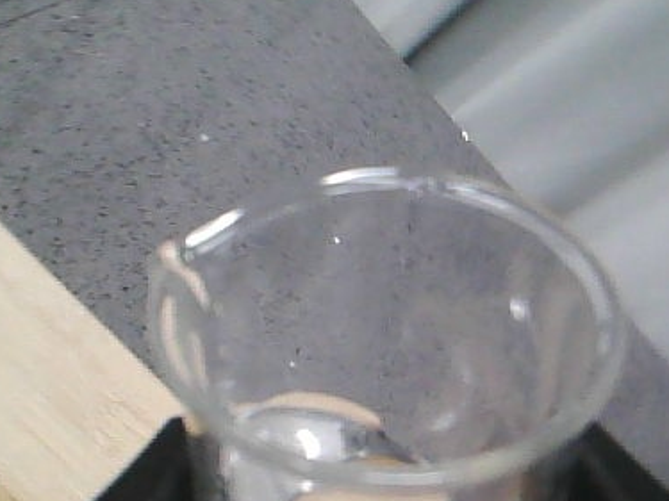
How far does the camera sit from pixel (99, 236) in metres? Roughly is fine. 0.37 m.
From the camera's viewpoint, is pixel (289, 109) closer in than pixel (432, 348)? No.
Quick check: how far is pixel (99, 236) from pixel (668, 75) in metres? Roughly is fine. 0.34 m.
Can you measure pixel (432, 348) to pixel (289, 109) in metres? Roughly is fine. 0.37 m.
Which is the far one, pixel (395, 425) or pixel (668, 75)? Pixel (668, 75).
What's the range from the camera to pixel (429, 410) in metres? Roughly is fine. 0.13 m.
Find the depth of pixel (479, 489). Report lengths in metres. Roughly is fine. 0.07 m.
